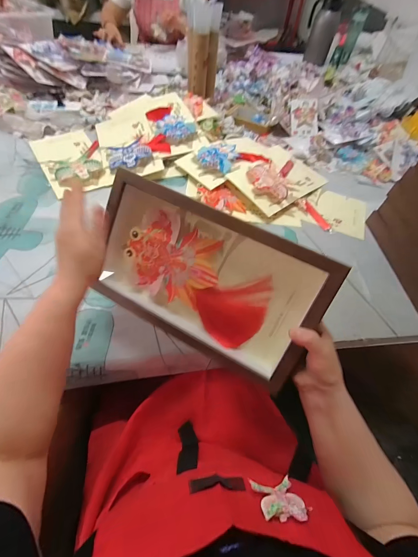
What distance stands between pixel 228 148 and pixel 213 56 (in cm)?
48.6

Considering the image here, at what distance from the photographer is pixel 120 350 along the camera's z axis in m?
0.468

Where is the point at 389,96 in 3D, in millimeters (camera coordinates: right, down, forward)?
(738, -746, 1027)

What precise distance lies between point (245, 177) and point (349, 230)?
32.5 cm

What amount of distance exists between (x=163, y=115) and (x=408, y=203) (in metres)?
0.775

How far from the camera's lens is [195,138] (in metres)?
0.823

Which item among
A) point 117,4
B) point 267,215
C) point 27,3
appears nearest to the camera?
point 267,215

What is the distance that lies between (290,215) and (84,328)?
592mm

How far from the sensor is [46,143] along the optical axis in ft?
2.697

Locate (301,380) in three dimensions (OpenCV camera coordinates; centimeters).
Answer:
(12.4, 13.7, 33.7)

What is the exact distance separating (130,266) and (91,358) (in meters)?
0.185

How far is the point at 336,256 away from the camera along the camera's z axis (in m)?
0.612

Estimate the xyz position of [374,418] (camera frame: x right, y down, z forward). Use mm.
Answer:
(725, 612, 1098)

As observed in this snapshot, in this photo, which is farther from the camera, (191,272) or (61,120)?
(61,120)

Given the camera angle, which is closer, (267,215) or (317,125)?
(267,215)

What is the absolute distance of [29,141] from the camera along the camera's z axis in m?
0.819

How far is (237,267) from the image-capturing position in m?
0.373

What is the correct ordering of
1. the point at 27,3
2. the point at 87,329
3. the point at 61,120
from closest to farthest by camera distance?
the point at 87,329, the point at 61,120, the point at 27,3

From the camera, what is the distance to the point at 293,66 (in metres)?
1.304

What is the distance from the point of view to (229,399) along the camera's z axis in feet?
1.625

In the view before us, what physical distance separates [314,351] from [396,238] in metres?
0.499

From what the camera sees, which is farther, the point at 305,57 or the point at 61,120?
the point at 305,57

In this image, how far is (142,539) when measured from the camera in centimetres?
22.4
